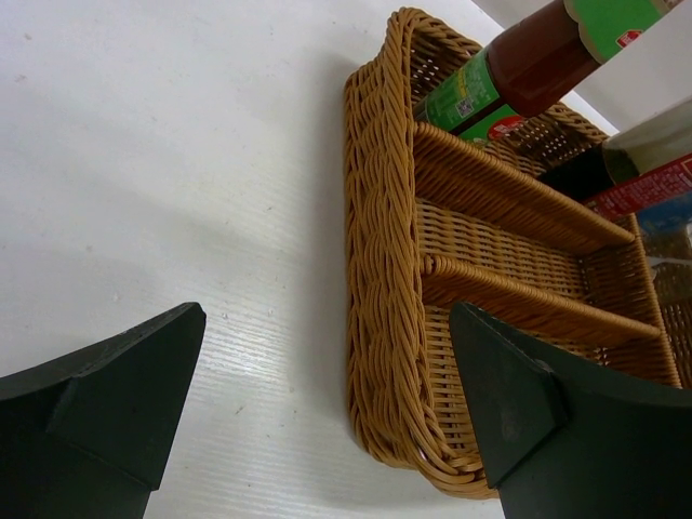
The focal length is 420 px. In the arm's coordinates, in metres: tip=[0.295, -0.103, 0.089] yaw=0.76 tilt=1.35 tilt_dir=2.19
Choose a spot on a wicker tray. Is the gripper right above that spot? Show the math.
Wicker tray: at (450, 222)
Going straight down, the gripper lands at: (242, 353)
Offset right in the image ≈ 0.144 m
Offset up in the image ≈ 0.113 m
Image right, in the arm's axes = (cos(yaw), sin(yaw)) = (cos(0.76), sin(0.76)) = (0.725, 0.689)
Image up, in the arm's axes = (-sin(yaw), cos(yaw)) = (-0.689, 0.725)
Move = offset right · image right + offset up · image up = 0.144 · (0.725, 0.689) + 0.113 · (-0.689, 0.725) = (0.027, 0.181) m
Goal = tip + move = (0.295, -0.103) + (0.027, 0.181) = (0.322, 0.078) m
Length of the move = √(0.027² + 0.181²) = 0.183 m
Lined up (within 0.02 m)? 0.183 ≥ 0.02, so no
